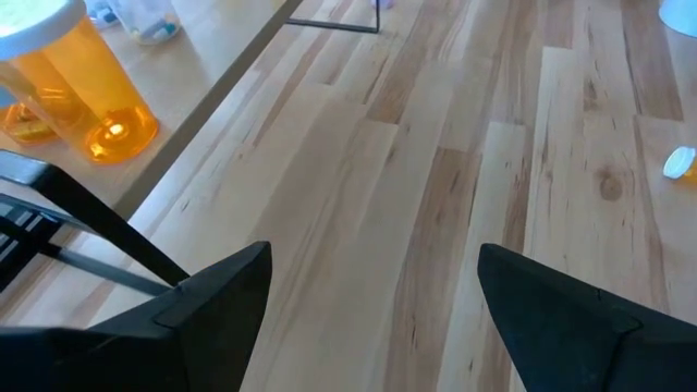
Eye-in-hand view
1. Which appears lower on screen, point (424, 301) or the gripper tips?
point (424, 301)
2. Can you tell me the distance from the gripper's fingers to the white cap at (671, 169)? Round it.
34 centimetres
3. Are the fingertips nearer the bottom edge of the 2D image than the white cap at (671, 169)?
yes
